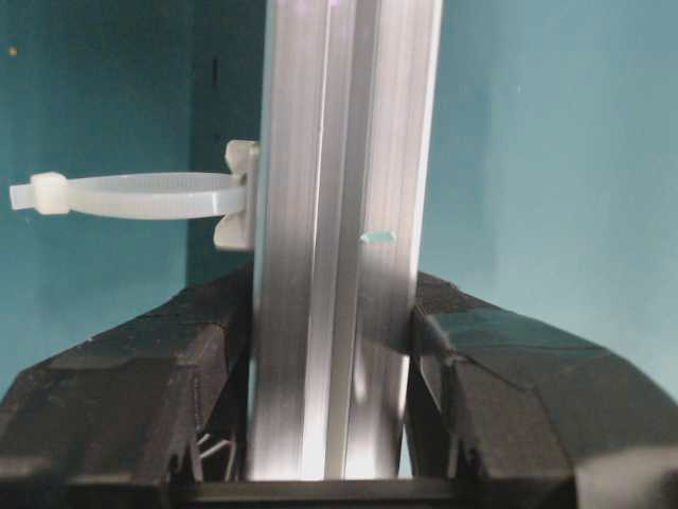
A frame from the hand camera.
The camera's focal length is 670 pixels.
Depth check: is the surface at column 409, row 25 in front of the surface at column 531, row 246 from the camera's point of view? True or false?
true
depth from camera for the surface at column 540, row 99
Answer in millimeters. Number only.
160
Depth-wise, the surface at column 391, row 433 or the surface at column 462, row 27: which comes first?
surface at column 391, row 433
The surface at column 624, row 267 closer than 300 millimetres to the lens? True or false?
true
